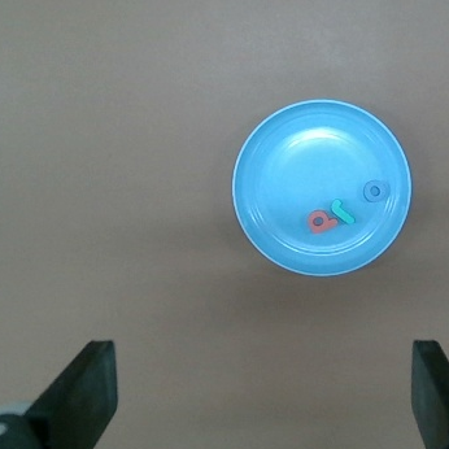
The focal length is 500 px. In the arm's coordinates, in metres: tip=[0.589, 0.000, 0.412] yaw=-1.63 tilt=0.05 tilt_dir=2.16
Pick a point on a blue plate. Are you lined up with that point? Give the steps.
Blue plate: at (321, 175)
Where the gripper would land: (303, 172)
Error right in the picture ≈ 0.020 m
Error up in the picture ≈ -0.004 m
Picture right, in the arm's axes = (cos(yaw), sin(yaw)) = (cos(-1.63), sin(-1.63)) = (-0.059, -0.998)
Picture up, in the arm's axes = (-sin(yaw), cos(yaw)) = (0.998, -0.059)
Move = error right · picture right + error up · picture up = 0.020 · (-0.059, -0.998) + (-0.004) · (0.998, -0.059) = (-0.005, -0.020) m
Goal = tip + move = (0.589, 0.000) + (-0.005, -0.020) = (0.584, -0.020) m
Length of the move = √((-0.005)² + (-0.020)²) = 0.021 m
Lined up (within 0.02 m)? 0.021 ≥ 0.02, so no
